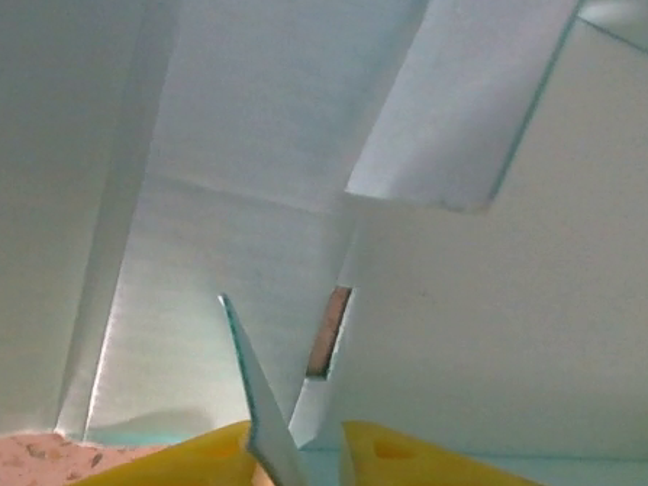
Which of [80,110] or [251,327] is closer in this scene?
[80,110]

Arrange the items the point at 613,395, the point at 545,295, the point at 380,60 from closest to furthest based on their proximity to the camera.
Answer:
the point at 380,60 → the point at 545,295 → the point at 613,395

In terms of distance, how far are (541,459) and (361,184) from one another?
100 mm

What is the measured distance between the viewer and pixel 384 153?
99 millimetres

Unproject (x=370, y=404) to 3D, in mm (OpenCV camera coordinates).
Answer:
(10, 36, 125)

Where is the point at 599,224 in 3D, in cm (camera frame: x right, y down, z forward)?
(6.4, -0.4, 13.3)

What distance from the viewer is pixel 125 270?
95mm

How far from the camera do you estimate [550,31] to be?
0.074m

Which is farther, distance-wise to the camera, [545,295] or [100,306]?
[545,295]

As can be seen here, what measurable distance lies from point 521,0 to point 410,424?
9.2 centimetres

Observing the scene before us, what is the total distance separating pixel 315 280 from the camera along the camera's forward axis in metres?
0.110

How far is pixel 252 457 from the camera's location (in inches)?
2.98

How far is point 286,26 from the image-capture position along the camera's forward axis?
92 mm

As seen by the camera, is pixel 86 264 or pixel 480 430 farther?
pixel 480 430

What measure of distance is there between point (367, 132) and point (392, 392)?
0.058 meters

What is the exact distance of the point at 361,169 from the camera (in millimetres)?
104

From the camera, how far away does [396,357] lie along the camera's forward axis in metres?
0.124

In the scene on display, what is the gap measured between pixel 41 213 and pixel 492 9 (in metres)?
0.076

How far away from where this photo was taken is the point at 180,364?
0.105m

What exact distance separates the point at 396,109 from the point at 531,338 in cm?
7.0

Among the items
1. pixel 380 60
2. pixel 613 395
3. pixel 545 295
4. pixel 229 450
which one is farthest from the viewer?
pixel 613 395

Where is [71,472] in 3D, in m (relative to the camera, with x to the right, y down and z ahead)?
(-0.048, 0.043, 0.104)

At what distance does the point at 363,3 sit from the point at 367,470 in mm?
74
